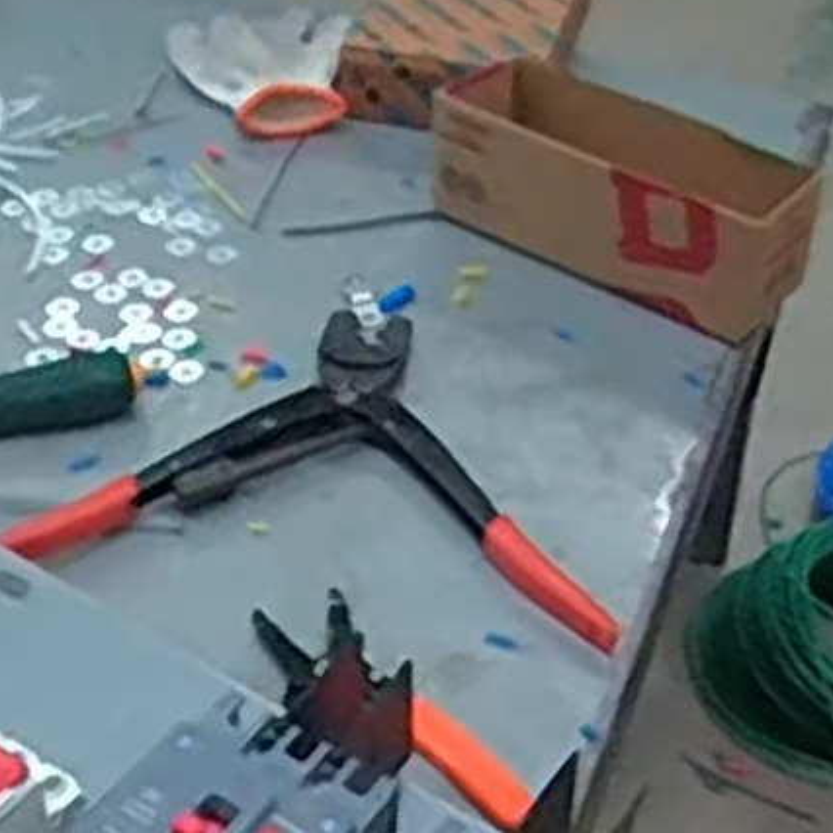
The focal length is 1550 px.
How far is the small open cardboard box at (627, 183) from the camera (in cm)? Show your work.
Opposite edges: (433, 116), (806, 269)
Physical size: about 24.0 cm
Apparent size = sqrt((806 - 433)^2 + (269 - 116)^2) = 403 px
Distance from the camera = focal length * physical size / apparent size = 1550 * 24.0 / 403 = 92.3 cm
